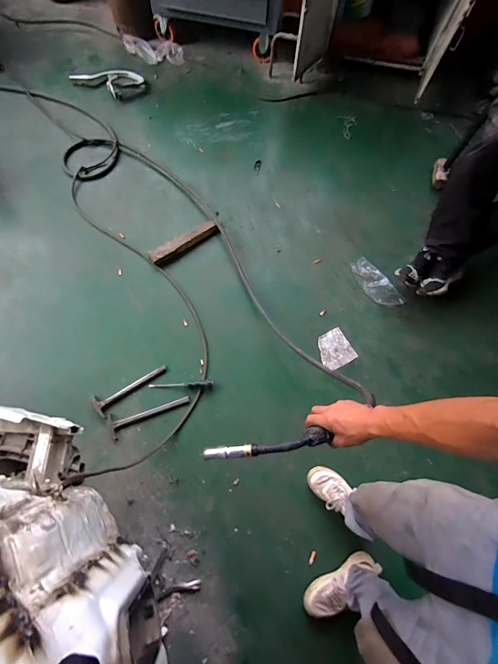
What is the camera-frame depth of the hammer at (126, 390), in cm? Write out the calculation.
Edge pixels: (92, 404), (166, 370)
Physical span across the view ≈ 32.8 cm
Span in pixels = √((166 − 92)² + (404 − 370)²) = 81 px
Focal length ≈ 320 px
Distance from the camera = focal length × physical span / span in pixels = 320 × 32.8 / 81 = 129.6 cm
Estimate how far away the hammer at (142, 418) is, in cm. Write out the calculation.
Edge pixels: (111, 435), (189, 396)
Physical span across the view ≈ 33.8 cm
Span in pixels = √((189 − 111)² + (435 − 396)²) = 87 px
Distance from the camera = focal length × physical span / span in pixels = 320 × 33.8 / 87 = 124.3 cm
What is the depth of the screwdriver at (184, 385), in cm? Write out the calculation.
Edge pixels: (147, 384), (213, 384)
Physical span across the view ≈ 26.0 cm
Span in pixels = 213 − 147 = 66 px
Distance from the camera = focal length × physical span / span in pixels = 320 × 26.0 / 66 = 126.1 cm
